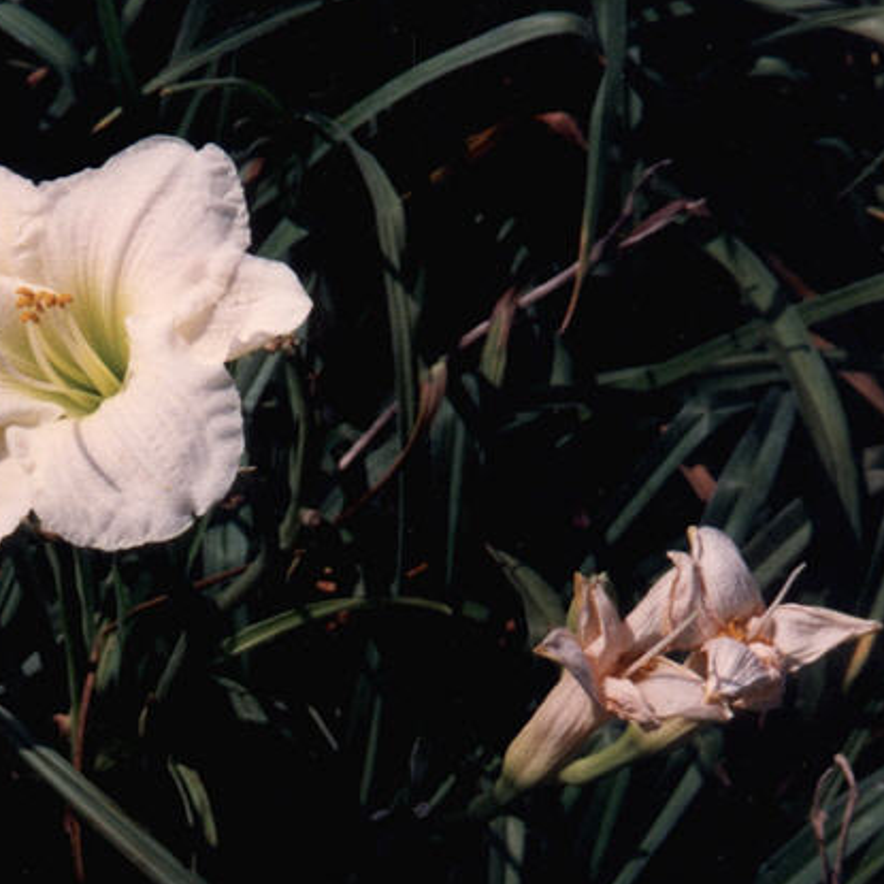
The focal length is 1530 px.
(1) Am I right that the pale pink wilted flower @ (644,659) is closer to the camera than the narrow grass blade @ (759,331), or not?
1) No
2) Yes
Solution: 2
(2) What's the camera's distance to the point at (821,510)?
1) 0.806 m
2) 1.438 m
3) 0.452 m
4) 0.254 m
Solution: 3
(3) I need to know which of the point at (358,789) and the point at (686,693) is farther from the camera.
1) the point at (358,789)
2) the point at (686,693)
Solution: 1
(4) The pale pink wilted flower @ (644,659) to the narrow grass blade @ (759,331), how far?
1) 0.143 m
2) 0.285 m
3) 0.072 m
4) 0.570 m
Solution: 1
(5) Between the point at (686,693) and the point at (821,510), what's the distance?
1) 0.117 m
2) 0.078 m
3) 0.264 m
4) 0.176 m
Solution: 1
(6) what depth is the point at (184,471) at
1) 0.352 m
2) 0.681 m
Solution: 1
